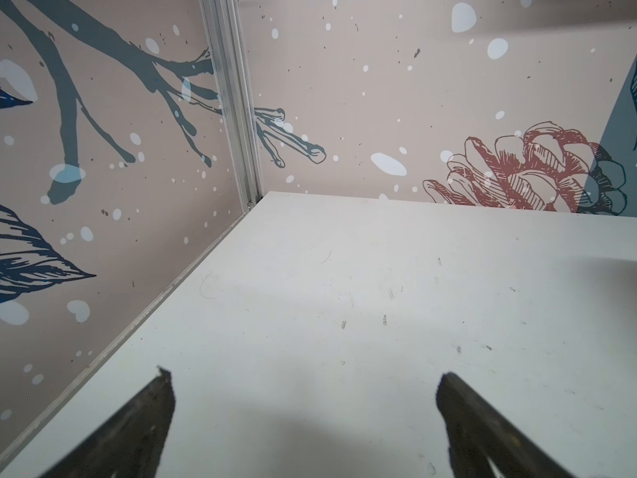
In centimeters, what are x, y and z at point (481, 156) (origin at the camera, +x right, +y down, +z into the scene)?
(25.6, -12.3, 44.2)

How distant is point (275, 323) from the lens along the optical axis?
0.878 feet

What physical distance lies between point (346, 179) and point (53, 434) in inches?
18.67

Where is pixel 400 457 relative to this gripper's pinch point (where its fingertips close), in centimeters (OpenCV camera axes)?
(5.9, 8.3, 8.3)

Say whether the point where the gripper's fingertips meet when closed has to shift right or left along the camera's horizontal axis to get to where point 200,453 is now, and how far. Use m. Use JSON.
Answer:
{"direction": "left", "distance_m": 0.075}

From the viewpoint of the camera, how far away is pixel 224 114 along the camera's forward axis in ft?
1.515

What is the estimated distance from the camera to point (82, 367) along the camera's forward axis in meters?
0.281

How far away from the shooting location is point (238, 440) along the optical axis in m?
0.187

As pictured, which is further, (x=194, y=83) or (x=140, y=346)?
(x=194, y=83)

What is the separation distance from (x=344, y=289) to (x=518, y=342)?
0.515 feet

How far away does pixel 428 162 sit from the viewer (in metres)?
0.464

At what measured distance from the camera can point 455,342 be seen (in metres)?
0.245

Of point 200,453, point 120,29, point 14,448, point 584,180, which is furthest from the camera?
point 584,180

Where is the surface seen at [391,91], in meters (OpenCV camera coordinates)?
(0.114, -0.219, 0.430)

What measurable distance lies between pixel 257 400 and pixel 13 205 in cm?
25.9

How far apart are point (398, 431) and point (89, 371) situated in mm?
322

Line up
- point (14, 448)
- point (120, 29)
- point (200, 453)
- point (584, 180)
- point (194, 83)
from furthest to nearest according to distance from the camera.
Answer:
point (584, 180) > point (194, 83) > point (120, 29) > point (14, 448) > point (200, 453)

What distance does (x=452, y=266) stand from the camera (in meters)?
0.327

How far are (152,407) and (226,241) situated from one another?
324mm

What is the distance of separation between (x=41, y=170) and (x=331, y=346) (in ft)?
1.001

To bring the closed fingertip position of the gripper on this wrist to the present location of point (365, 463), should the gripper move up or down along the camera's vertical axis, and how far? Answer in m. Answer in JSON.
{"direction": "down", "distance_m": 0.085}

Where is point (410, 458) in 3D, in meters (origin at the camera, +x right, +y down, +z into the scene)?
(0.058, 0.131, 0.178)

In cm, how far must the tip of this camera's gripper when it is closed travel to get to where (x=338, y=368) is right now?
14.4

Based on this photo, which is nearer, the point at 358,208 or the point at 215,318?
the point at 215,318

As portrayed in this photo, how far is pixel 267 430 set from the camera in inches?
7.55

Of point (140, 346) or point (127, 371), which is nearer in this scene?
point (127, 371)

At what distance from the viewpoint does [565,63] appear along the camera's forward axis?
0.371 m
